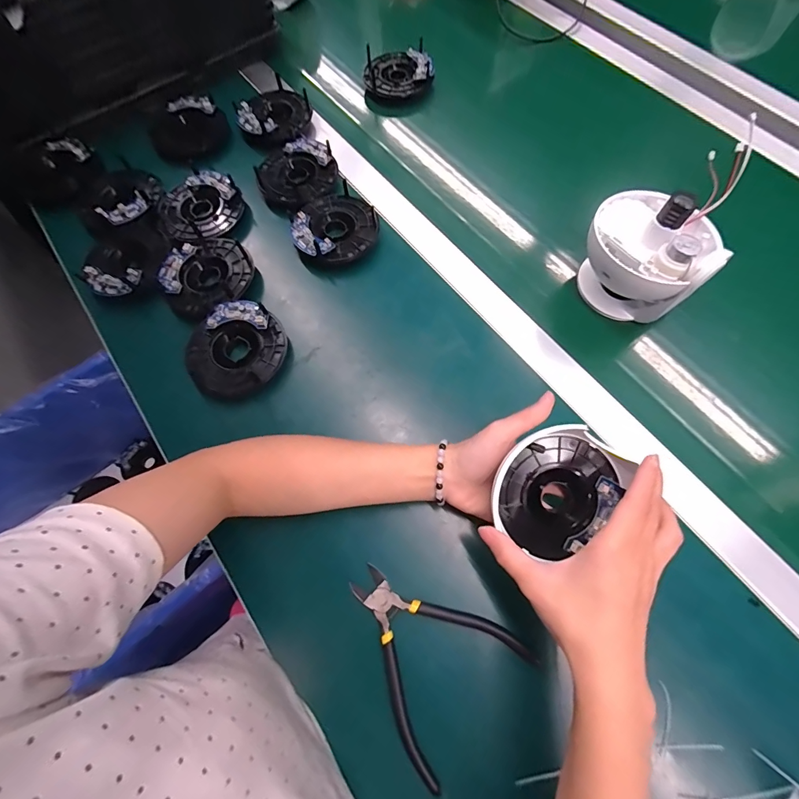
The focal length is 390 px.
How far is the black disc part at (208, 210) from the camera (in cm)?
47.1
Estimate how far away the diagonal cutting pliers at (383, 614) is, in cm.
31.2
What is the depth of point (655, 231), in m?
0.331
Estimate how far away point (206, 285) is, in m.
0.420
